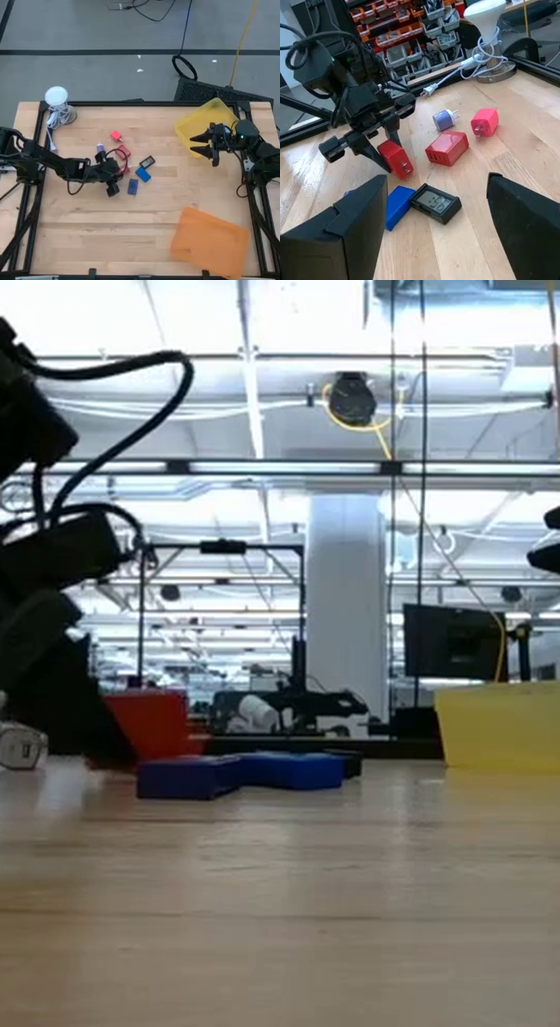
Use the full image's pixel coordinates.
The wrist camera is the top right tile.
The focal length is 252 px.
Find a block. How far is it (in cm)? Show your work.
Location: (395, 158)
Edges: (385, 140), (408, 177)
Size in pixels = √((408 − 385)² + (177 − 140)²) = 44 px
True size ≈ 6.9 cm
Depth = focal length × true size ÷ size in pixels = 252 × 6.9 ÷ 44 = 39.5 cm
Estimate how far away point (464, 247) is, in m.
0.26
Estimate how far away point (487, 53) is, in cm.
60.3
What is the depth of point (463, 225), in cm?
28.6
